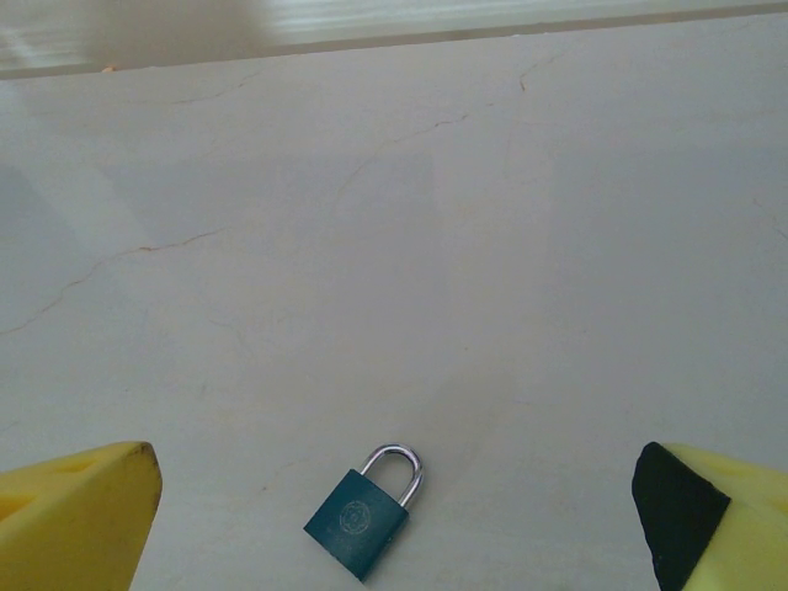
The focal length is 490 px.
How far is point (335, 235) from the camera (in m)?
0.251
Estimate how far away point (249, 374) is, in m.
0.204
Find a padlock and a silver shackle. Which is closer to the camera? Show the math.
Padlock: pixel (357, 522), depth ~ 14.9 cm
Silver shackle: pixel (395, 448), depth ~ 17.0 cm
Compare the depths: 14.9 < 17.0
Closer: padlock
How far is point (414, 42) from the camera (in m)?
0.392
